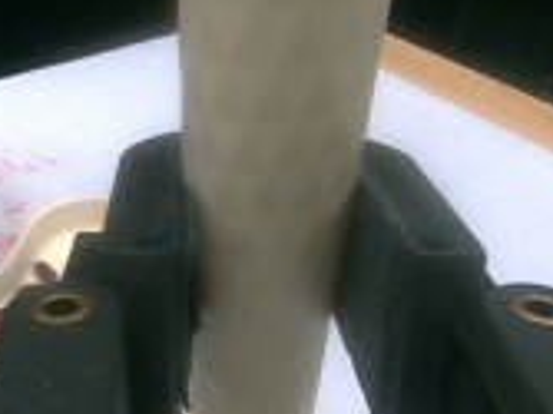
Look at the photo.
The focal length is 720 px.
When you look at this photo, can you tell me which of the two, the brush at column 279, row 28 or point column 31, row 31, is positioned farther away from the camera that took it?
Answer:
point column 31, row 31
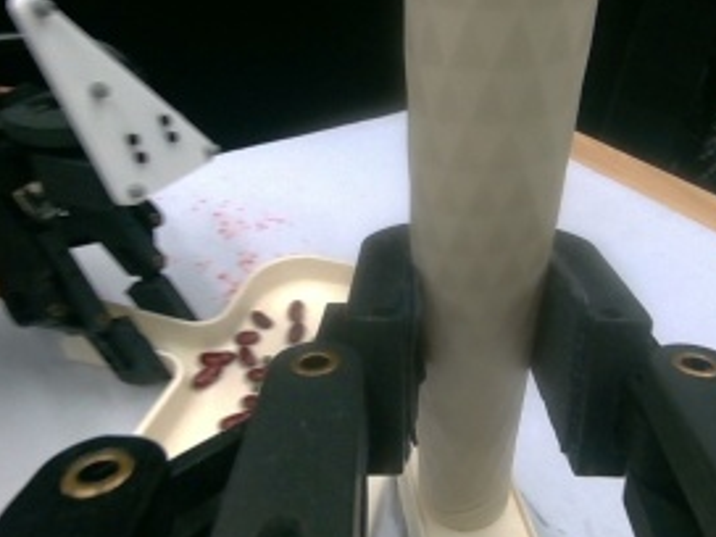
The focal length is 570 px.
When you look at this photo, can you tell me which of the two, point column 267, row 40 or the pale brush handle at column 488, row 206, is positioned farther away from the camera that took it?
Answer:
point column 267, row 40
